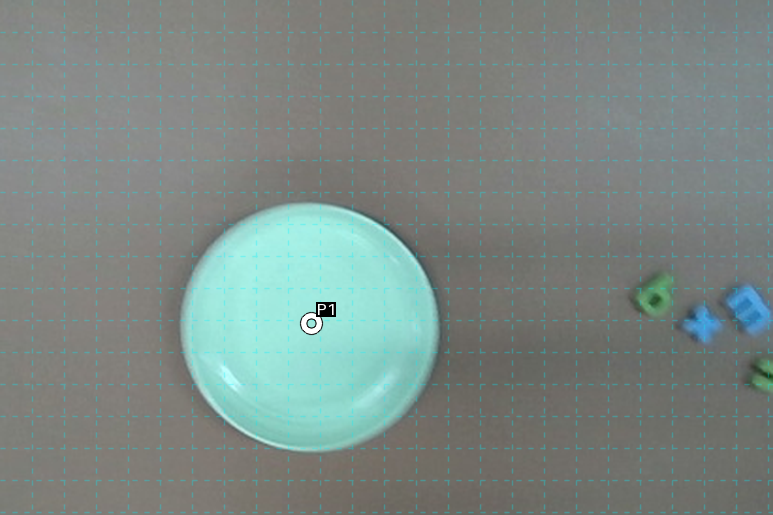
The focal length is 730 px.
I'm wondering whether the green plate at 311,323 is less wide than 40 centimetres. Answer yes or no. Yes.
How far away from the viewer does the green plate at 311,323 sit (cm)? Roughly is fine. 60
